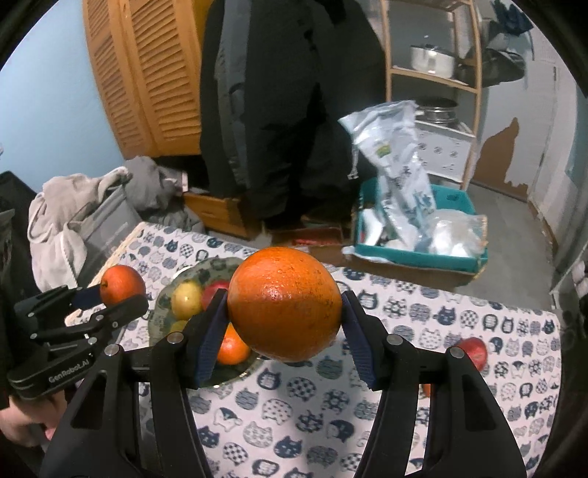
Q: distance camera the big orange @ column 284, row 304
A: The camera is separated from the big orange @ column 284, row 304 by 9.6 centimetres.
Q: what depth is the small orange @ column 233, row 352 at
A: The small orange @ column 233, row 352 appears at a camera distance of 29.0 centimetres.
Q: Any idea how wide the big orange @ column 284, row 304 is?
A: Side to side, the width of the big orange @ column 284, row 304 is about 5.4 centimetres.
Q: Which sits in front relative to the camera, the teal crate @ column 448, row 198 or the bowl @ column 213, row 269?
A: Between the teal crate @ column 448, row 198 and the bowl @ column 213, row 269, the one that comes first in depth is the bowl.
